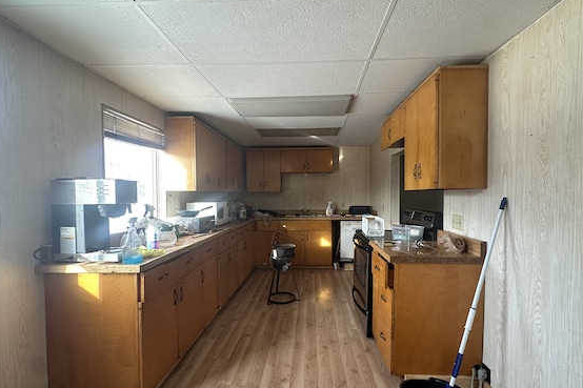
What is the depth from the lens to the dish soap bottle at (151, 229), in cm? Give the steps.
Opposite edges: (150, 204), (151, 248)
Actual span across the line of sight: about 34.7 cm
Span in the image = sqrt((151 - 150)^2 + (248 - 204)^2) = 44 px
Focal length: about 290 px
Depth = focal length * actual span / span in the image = 290 * 34.7 / 44 = 228.7 cm
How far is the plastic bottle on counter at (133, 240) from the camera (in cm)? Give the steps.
Opposite edges: (132, 217), (132, 264)
Actual span across the line of sight: about 30.0 cm
Span in the image = 264 - 217 = 47 px
Depth = focal length * actual span / span in the image = 290 * 30.0 / 47 = 185.1 cm
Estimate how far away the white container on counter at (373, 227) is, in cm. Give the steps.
Opposite edges: (361, 226), (384, 226)
Actual span across the line of sight: about 22.2 cm
Span in the image = 384 - 361 = 23 px
Depth = focal length * actual span / span in the image = 290 * 22.2 / 23 = 279.9 cm
